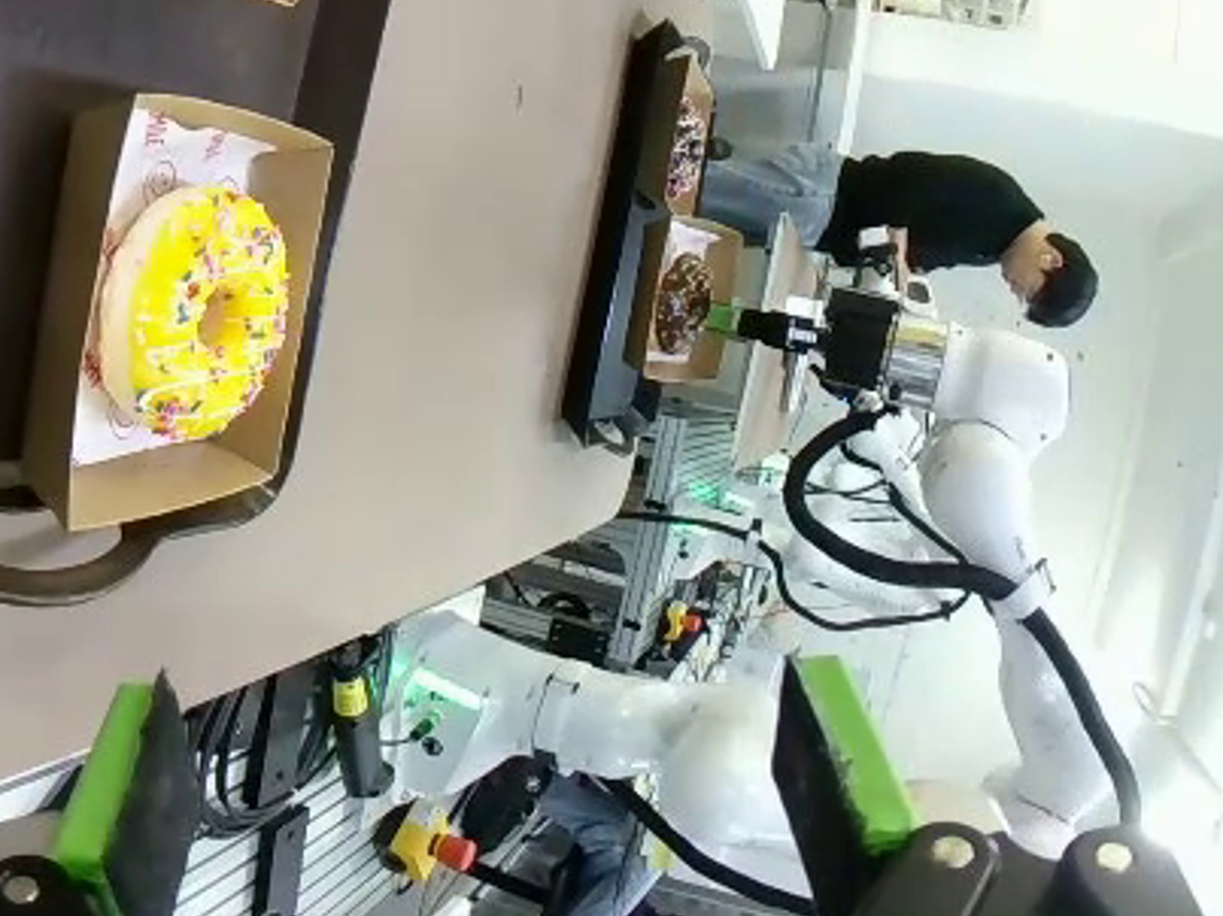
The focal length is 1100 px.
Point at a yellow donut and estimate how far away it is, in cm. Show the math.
Location: (198, 274)
Edges: (192, 186), (192, 438)
Size in the image = 438 - 186 = 252 px
True size ~ 9.3 cm
Distance = focal length * true size / size in the image = 1100 * 9.3 / 252 = 40.6 cm
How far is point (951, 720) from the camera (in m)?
3.873
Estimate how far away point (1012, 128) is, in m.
4.418
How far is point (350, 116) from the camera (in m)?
0.474
